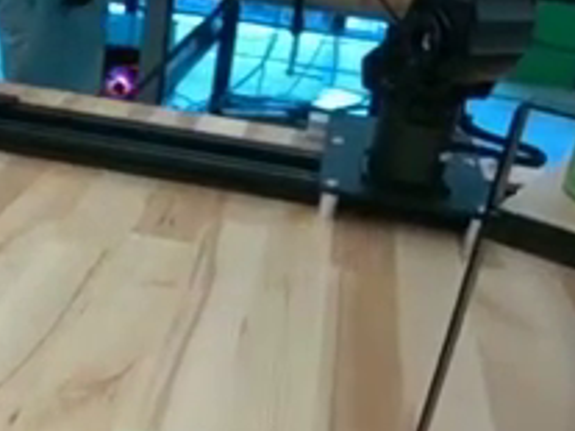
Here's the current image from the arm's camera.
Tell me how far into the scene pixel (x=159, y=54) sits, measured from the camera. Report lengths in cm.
Approx. 196.1 cm.
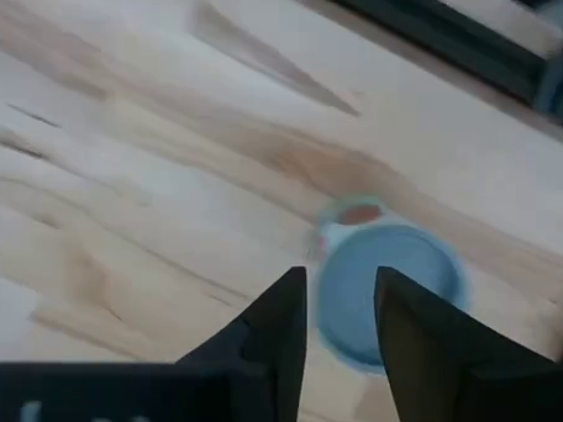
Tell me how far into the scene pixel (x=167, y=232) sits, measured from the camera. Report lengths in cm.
Approx. 24.4 cm.
